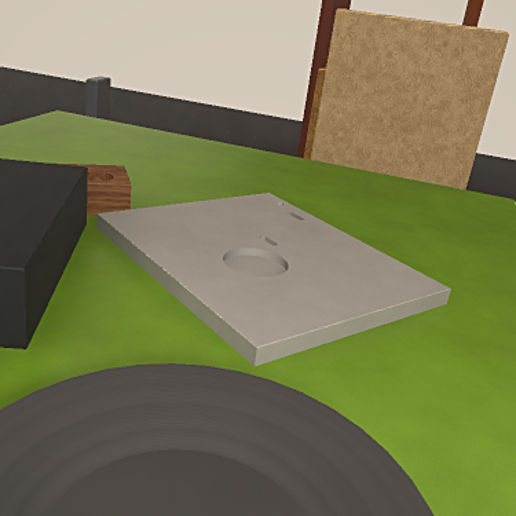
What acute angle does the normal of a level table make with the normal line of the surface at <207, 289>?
About 0 deg.
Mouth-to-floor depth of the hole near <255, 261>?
About 6 millimeters.
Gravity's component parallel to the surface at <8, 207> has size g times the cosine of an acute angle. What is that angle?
About 90 deg.
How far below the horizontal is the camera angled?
About 24 deg.
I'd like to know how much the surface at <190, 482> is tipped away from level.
About 0 deg.
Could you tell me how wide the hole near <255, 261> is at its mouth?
About 46 millimeters.
